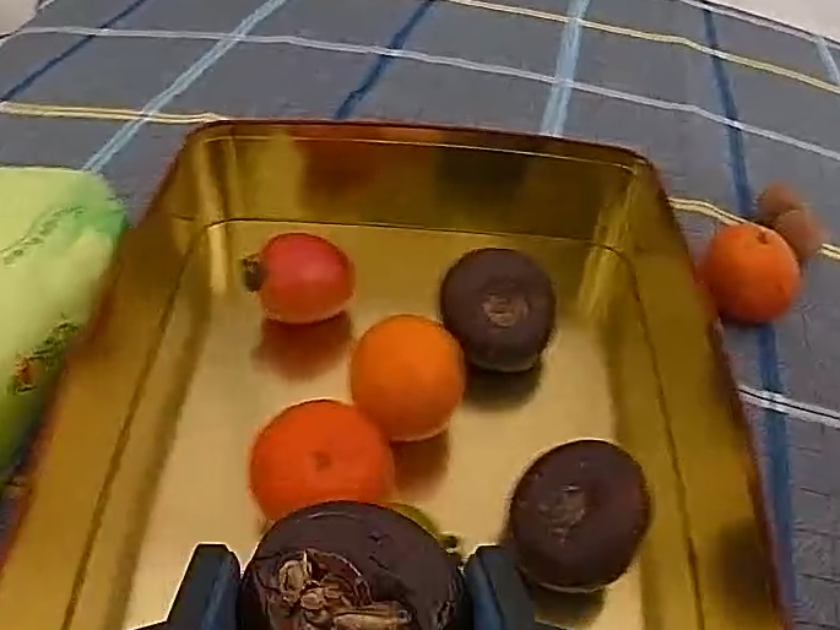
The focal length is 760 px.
Q1. If you rotated the image a half turn, which side of the dark brown fruit located at [497, 302] would the wrinkled dark-brown fruit located at [355, 617] be on, left or right?
A1. right

Q2. If you tore the picture into two strips with a vertical tear separating the wrinkled dark-brown fruit located at [355, 617] from the dark brown fruit located at [497, 302], which strip would the dark brown fruit located at [497, 302] be on, the right or left strip?
A2. right

Q3. With a depth crop keeping only points closer than some threshold, which of the dark brown fruit located at [497, 302] or the wrinkled dark-brown fruit located at [355, 617] could be kept while the other is removed?
A3. the wrinkled dark-brown fruit

